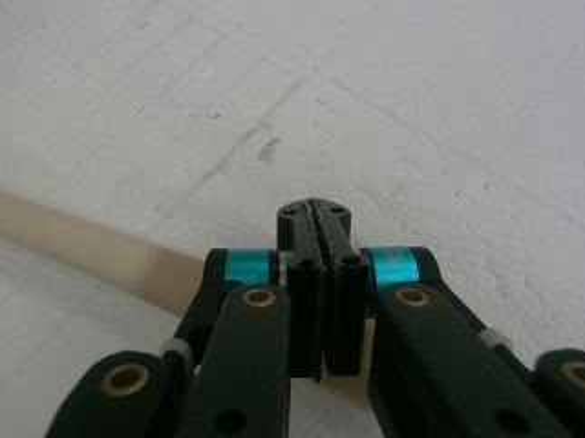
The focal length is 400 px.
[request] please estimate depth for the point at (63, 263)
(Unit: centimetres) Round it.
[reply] 12 centimetres
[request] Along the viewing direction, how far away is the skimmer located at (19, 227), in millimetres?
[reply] 124 millimetres
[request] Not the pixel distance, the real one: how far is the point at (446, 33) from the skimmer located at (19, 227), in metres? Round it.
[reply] 0.17 metres
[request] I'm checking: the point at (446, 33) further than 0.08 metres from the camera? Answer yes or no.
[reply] yes
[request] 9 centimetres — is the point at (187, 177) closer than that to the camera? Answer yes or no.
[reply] no
